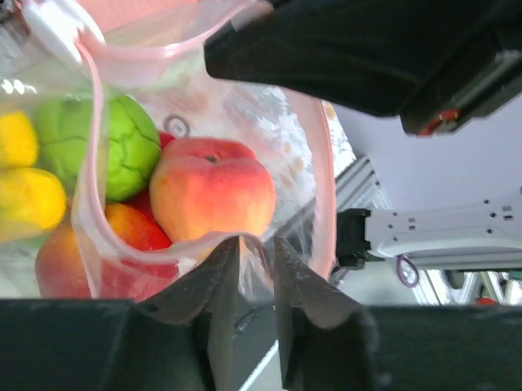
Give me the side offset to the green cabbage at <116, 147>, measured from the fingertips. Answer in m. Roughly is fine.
It's 0.08 metres to the left.
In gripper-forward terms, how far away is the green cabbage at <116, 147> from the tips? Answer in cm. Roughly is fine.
6 centimetres ahead.
